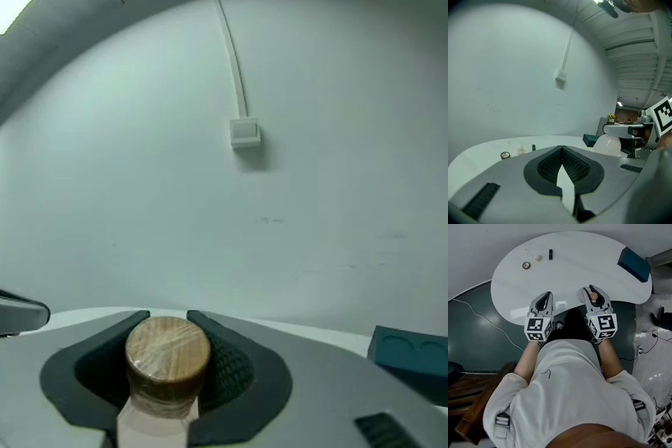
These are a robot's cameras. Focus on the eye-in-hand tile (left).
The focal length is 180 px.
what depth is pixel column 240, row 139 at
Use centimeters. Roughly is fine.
It's about 52 cm away.
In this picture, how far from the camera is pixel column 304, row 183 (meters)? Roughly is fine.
About 0.54 m from the camera.
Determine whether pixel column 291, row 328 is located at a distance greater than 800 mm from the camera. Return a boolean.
false
